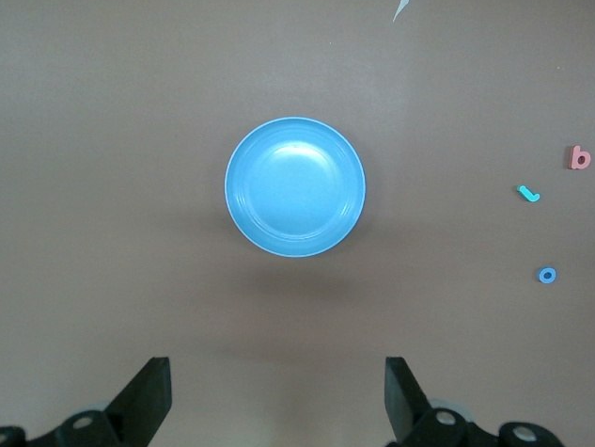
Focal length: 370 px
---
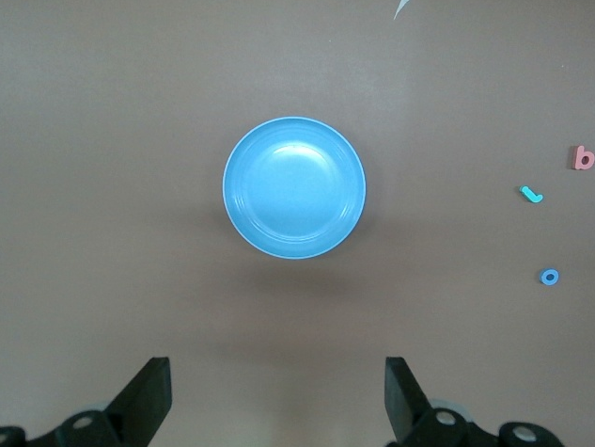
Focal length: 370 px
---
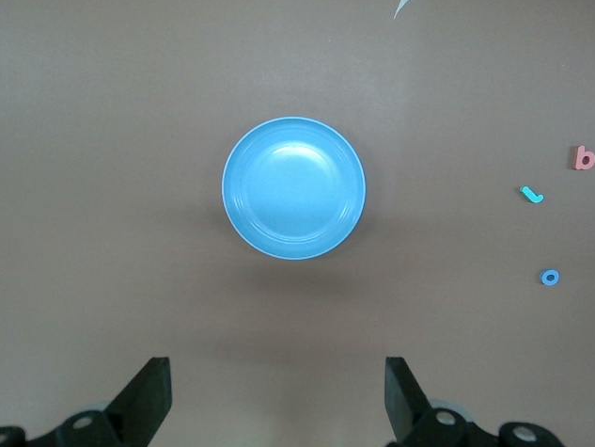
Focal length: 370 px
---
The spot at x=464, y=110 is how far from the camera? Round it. roughly 49 cm
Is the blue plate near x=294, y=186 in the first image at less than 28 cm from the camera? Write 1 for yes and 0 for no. 0
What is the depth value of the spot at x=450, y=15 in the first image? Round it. roughly 48 cm
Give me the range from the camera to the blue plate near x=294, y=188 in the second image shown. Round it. roughly 52 cm
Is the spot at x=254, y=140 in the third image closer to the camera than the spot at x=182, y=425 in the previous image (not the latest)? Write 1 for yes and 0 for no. 1
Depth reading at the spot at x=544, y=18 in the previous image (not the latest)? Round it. roughly 47 cm
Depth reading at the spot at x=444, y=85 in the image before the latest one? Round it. roughly 49 cm
